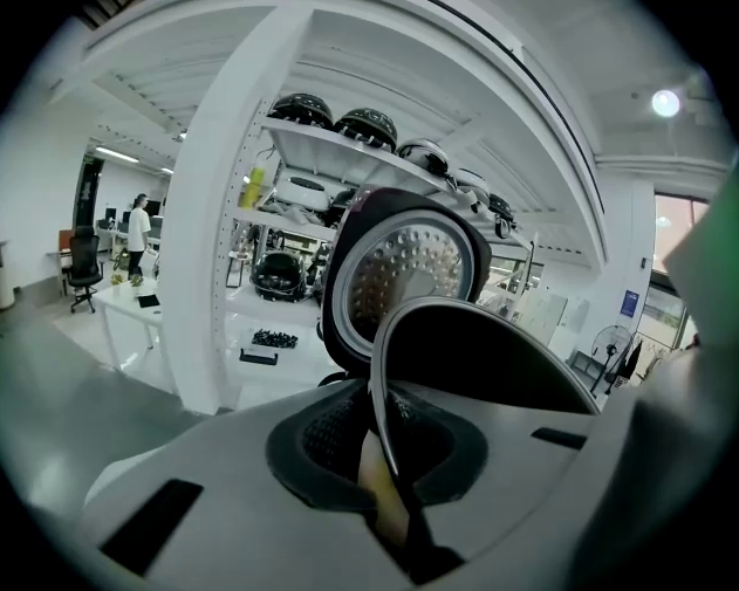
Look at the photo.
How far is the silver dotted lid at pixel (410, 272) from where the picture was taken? 9.4 inches
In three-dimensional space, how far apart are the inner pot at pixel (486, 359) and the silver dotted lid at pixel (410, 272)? 5.6 inches
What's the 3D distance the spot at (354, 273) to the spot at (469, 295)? 8.4 inches
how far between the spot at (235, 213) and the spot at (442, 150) 41.8 inches
